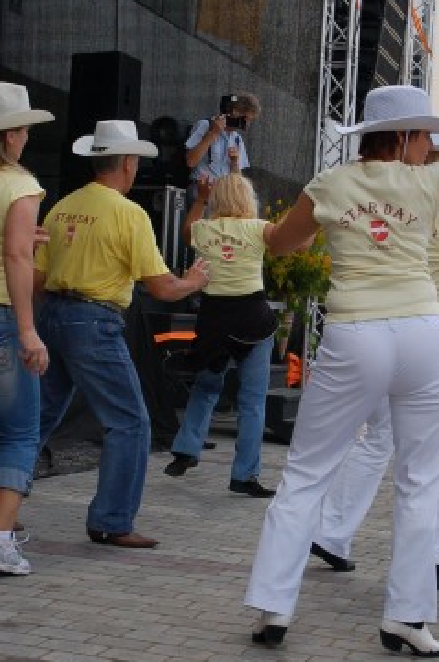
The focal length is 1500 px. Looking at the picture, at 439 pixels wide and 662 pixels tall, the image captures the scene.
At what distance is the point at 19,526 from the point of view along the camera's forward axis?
6673 mm

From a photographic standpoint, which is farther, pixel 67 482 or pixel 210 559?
pixel 67 482

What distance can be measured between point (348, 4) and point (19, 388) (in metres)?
9.24

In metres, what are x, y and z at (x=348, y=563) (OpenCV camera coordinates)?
(0.54, 0.98, 6.30)

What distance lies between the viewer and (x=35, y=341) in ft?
17.8

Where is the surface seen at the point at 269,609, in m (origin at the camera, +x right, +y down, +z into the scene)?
(0.16, 0.89, 4.81)

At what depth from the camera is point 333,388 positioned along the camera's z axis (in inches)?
185

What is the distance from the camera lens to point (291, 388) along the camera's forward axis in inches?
483

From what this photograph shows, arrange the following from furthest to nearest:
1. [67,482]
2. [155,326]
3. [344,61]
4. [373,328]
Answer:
[344,61] > [155,326] > [67,482] > [373,328]

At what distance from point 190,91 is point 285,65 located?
0.97 m

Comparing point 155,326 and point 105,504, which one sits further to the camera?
point 155,326

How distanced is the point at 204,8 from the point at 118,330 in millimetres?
8873

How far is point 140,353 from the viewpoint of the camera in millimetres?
9996

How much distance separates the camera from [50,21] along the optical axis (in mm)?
14039

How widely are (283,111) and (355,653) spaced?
9.88 m

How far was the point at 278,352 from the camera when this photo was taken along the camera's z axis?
42.1ft

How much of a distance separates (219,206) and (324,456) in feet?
12.1

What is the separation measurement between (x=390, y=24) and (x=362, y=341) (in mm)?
13071

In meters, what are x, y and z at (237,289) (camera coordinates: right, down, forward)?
(0.10, -0.23, 8.32)

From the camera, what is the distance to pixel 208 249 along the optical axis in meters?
8.30

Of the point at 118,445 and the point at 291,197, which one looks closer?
the point at 118,445

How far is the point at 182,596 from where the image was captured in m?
5.63

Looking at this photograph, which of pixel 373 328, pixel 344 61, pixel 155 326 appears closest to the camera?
pixel 373 328
